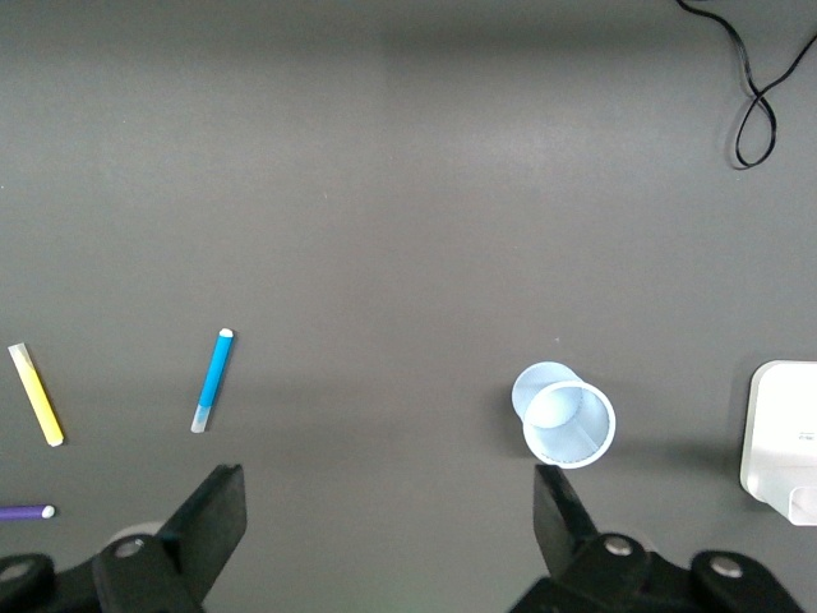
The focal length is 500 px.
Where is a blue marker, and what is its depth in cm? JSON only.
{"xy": [225, 337], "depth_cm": 57.4}
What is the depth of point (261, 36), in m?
0.525
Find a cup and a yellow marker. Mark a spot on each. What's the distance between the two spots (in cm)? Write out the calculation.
Cup: at (566, 414), depth ≈ 54.7 cm
Yellow marker: at (38, 399), depth ≈ 59.8 cm
Gap in the image plane ≈ 62.7 cm
Depth gap = 59.8 − 54.7 = 5.1 cm
Straight-line distance = √(gap in the image plane² + depth gap²) = √(62.7² + 5.1²) = 62.9 cm
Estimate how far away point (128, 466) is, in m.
0.615
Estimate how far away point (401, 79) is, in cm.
52.7
